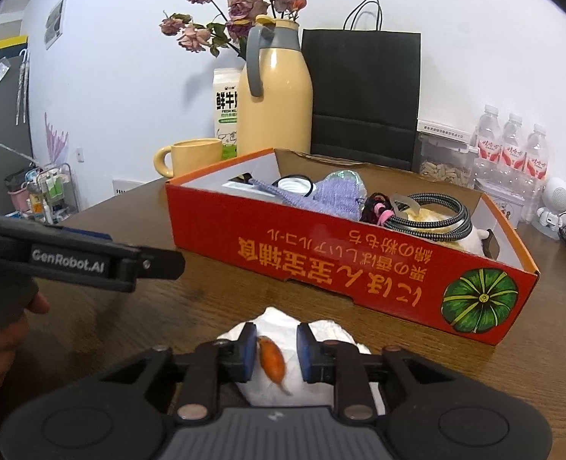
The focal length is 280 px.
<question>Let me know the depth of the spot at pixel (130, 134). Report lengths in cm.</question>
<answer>101 centimetres.</answer>
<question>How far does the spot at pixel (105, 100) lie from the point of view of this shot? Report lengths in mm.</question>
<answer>1008 millimetres.</answer>
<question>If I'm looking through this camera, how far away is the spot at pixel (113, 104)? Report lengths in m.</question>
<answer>0.99 metres.</answer>
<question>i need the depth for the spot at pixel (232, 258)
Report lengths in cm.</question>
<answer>25 centimetres.</answer>
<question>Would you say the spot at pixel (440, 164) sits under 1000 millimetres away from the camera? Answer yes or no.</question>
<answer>Yes.</answer>
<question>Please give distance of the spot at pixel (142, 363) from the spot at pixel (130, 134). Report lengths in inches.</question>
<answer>47 inches.</answer>
